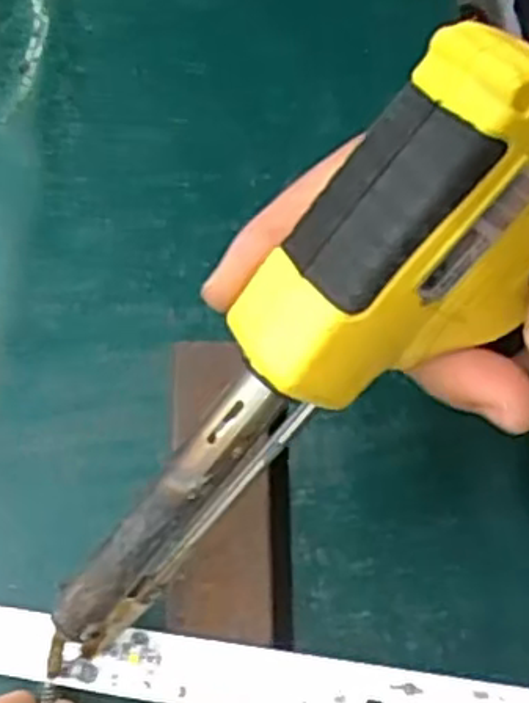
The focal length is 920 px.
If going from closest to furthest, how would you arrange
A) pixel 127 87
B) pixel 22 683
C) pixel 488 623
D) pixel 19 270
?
pixel 22 683
pixel 488 623
pixel 19 270
pixel 127 87

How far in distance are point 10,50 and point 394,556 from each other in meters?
0.241

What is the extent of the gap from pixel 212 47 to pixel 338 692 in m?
0.245

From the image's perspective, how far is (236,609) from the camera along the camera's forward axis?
0.255 meters

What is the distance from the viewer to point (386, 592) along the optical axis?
0.910 feet

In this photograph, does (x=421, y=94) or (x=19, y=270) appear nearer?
(x=421, y=94)

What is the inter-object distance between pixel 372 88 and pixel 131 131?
0.322ft

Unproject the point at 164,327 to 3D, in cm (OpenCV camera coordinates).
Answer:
(-3.4, -0.8, 30.8)

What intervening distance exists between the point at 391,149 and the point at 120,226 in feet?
0.532

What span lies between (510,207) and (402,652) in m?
0.144

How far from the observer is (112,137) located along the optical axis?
1.115ft

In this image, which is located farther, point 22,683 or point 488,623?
point 488,623

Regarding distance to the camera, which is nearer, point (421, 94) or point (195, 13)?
point (421, 94)

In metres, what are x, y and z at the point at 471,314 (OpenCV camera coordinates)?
(0.045, -0.008, 0.204)

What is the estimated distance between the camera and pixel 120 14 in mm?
370

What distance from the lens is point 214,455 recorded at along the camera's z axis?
0.206m

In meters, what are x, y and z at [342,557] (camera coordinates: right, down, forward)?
(0.023, 0.061, 0.280)

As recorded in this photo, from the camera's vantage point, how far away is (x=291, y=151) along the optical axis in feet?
1.126

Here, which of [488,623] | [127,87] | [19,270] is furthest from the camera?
[127,87]

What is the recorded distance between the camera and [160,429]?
29.1cm

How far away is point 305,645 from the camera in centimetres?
27.0

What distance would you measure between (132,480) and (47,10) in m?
0.204

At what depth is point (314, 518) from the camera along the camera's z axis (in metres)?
0.284
